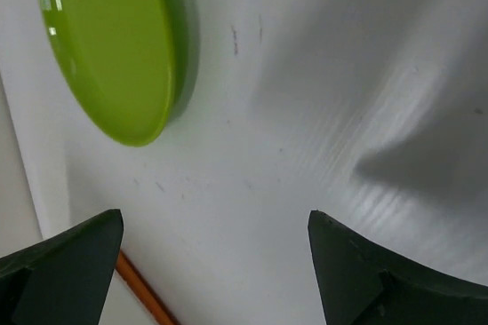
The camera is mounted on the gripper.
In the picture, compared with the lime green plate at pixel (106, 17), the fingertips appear lower.
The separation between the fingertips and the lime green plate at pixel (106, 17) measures 17.0 cm.
